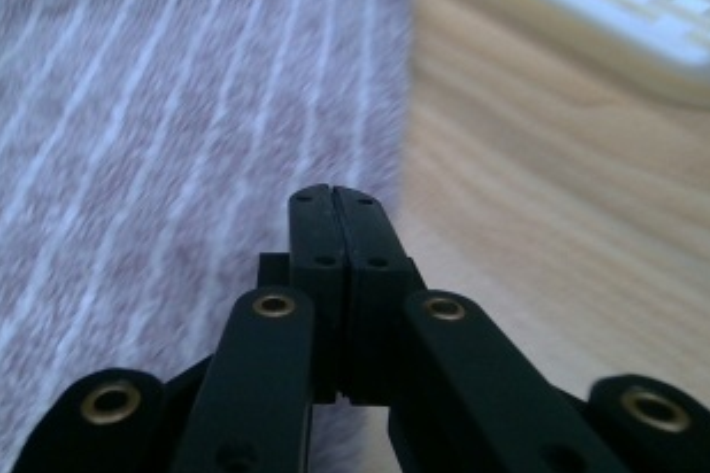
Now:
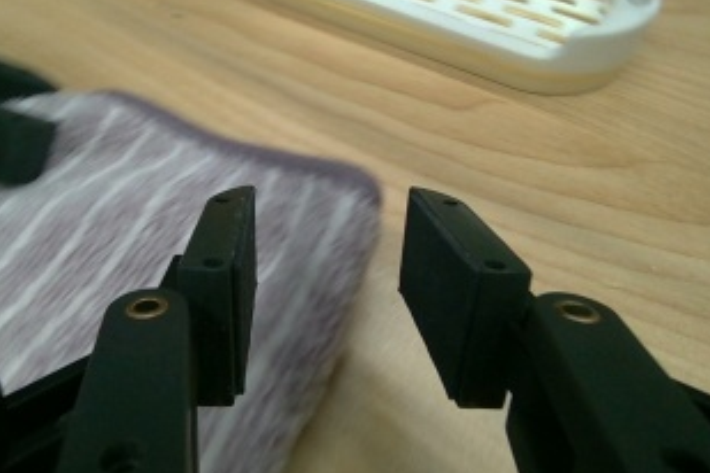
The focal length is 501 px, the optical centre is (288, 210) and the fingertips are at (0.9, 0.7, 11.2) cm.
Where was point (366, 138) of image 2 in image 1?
[473, 118]
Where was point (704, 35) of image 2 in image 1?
out of view
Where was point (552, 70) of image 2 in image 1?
[696, 78]
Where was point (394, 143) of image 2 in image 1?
[502, 129]
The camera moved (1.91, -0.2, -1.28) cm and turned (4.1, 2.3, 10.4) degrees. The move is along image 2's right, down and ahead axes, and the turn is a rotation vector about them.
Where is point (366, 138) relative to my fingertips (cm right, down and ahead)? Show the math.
In image 1: (473, 118)
Lens distortion: small
With the camera's turn undone = (473, 118) rotated by (-4.1, -2.3, -10.4) degrees = (433, 126)
Disparity in x = 433 - 366 = 67 px
Pixels from centre = 433 - 288 = 145 px
Depth = (focal length × move right - pixels from centre × move ahead) / disparity = (501 × 1.91 - 145 × (-1.28)) / 67 = (956.91 - (-185.6)) / 67 = 1142.51 / 67 = 17.1 cm
Right of the camera = (x - centre x) × depth / focal length = (366 - 288) × 17.1 / 501 = 2.7 cm
Down from the camera = (y - centre y) × depth / focal length = (138 - 210) × 17.1 / 501 = -2.5 cm
From the fingertips = (right, down, depth) - fingertips = (2.7, -2.5, 17.1) - (0.9, 0.7, 11.2) = (1.8, -3.2, 5.9) cm
Between the fingers? no
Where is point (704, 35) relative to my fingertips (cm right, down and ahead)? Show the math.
In image 1: out of view, so can't triangulate
Depth by eye ≈ 19.9 cm
Right of the camera ≈ 16.7 cm
Down from the camera ≈ -7.0 cm
From the fingertips = (right, down, depth) - fingertips = (16.7, -7.0, 19.9) - (0.9, 0.7, 11.2) = (15.8, -7.7, 8.7) cm
Between the fingers? no
